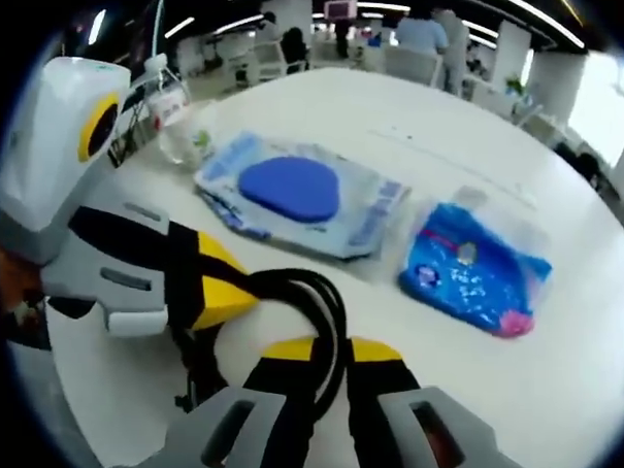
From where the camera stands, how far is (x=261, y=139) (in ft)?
0.861

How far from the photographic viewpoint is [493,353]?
0.104 meters

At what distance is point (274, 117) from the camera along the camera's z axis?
0.358 metres

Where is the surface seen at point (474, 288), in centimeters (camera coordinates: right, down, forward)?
(12.3, 4.0, 12.9)

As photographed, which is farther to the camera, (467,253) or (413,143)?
(413,143)

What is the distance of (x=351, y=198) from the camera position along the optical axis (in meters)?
0.195

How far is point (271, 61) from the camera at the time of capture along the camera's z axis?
1.968 meters

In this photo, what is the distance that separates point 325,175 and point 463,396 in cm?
22.5

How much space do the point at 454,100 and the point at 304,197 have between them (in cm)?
69.8

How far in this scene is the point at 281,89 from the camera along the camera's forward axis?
1.657 feet

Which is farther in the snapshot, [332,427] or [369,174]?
[369,174]

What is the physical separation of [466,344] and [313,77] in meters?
0.782

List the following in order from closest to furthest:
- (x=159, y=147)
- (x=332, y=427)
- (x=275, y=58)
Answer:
(x=332, y=427), (x=159, y=147), (x=275, y=58)

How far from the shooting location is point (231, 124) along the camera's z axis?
35.8cm

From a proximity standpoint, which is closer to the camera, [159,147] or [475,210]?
[475,210]

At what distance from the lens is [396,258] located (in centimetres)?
16.5

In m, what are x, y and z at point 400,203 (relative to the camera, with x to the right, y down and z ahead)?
(0.074, -0.026, 0.172)

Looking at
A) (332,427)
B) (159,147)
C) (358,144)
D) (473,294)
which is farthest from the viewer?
(159,147)

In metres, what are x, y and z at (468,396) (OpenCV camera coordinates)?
(0.106, 0.112, 0.089)

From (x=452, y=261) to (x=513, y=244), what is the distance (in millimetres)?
61

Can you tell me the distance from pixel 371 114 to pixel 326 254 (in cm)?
32.1

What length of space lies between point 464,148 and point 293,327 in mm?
370

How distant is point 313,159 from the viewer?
232mm
